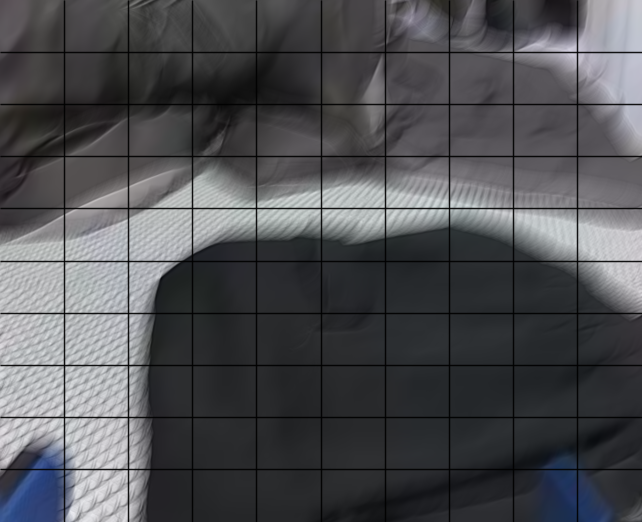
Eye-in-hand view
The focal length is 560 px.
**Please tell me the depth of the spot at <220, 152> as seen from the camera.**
80.3cm

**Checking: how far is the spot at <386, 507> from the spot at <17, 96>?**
61.2cm

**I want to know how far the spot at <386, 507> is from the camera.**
22.0cm

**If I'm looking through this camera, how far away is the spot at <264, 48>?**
82.0cm

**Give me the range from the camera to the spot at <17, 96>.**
58.4cm

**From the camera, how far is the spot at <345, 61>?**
81.6cm

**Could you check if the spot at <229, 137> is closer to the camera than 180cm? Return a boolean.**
true

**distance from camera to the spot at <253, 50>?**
81.3cm

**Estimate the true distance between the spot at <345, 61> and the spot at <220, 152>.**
23.2cm

